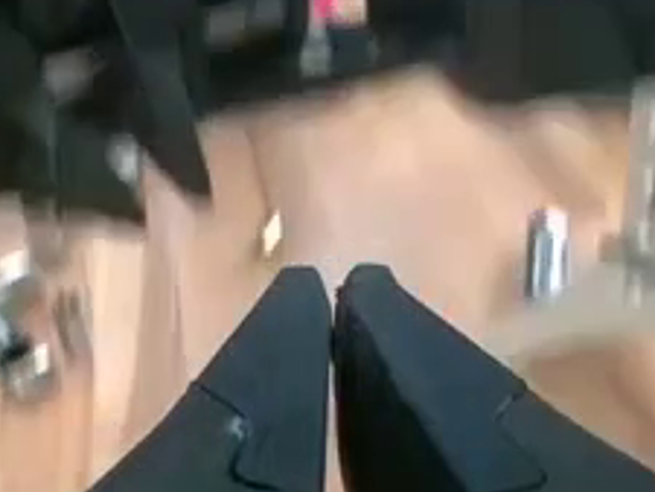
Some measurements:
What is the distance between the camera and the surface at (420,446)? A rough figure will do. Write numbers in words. Seven centimetres.
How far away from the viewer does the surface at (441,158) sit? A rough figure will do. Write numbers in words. Fifty-five centimetres.
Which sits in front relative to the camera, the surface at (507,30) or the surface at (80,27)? The surface at (507,30).
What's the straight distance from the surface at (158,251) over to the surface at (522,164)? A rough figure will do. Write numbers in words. Twenty-one centimetres.
